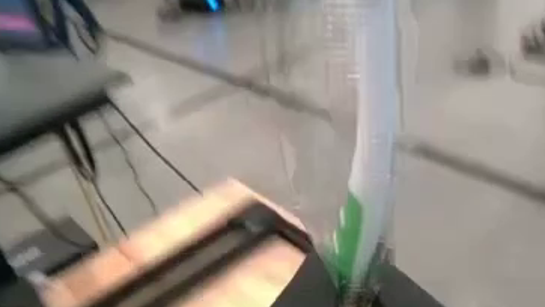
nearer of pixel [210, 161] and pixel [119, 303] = pixel [119, 303]
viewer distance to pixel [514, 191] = 1.9 m
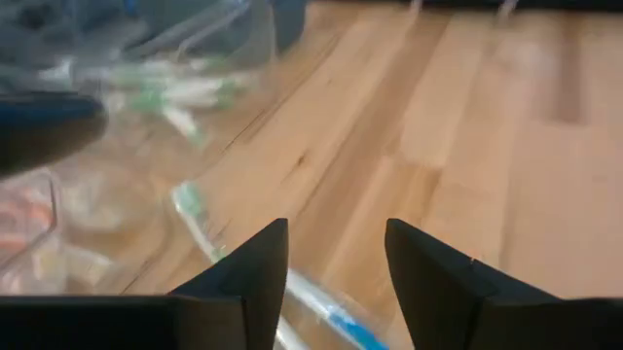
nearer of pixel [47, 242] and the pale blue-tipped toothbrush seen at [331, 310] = the pale blue-tipped toothbrush seen at [331, 310]
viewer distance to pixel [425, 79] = 0.3 m
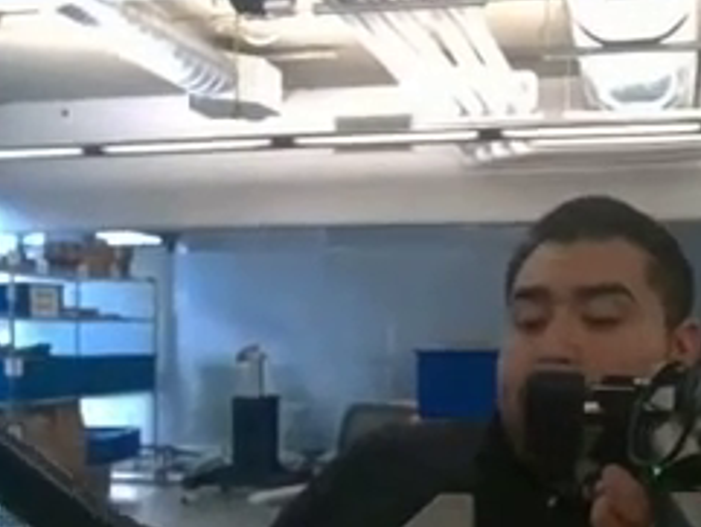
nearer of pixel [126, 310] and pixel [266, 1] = pixel [266, 1]
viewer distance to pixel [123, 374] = 5.4 m
